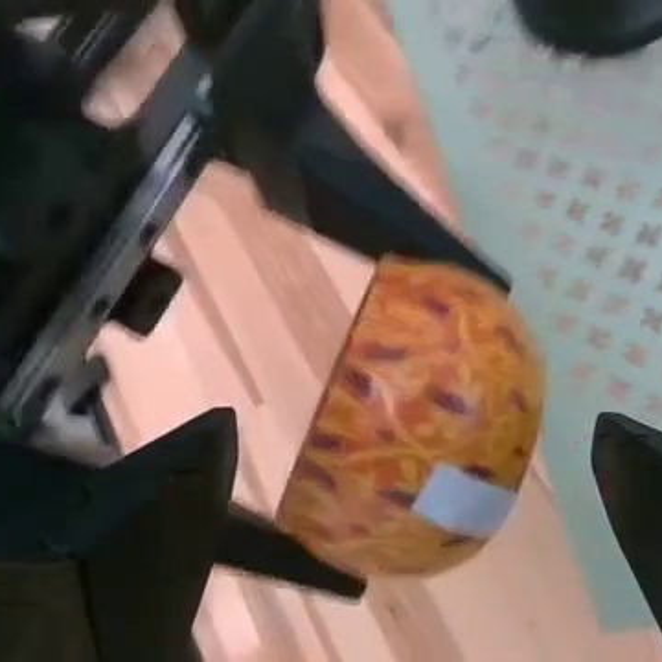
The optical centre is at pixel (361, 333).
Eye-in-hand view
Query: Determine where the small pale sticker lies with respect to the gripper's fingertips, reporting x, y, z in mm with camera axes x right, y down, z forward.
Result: (5, 8, -14)
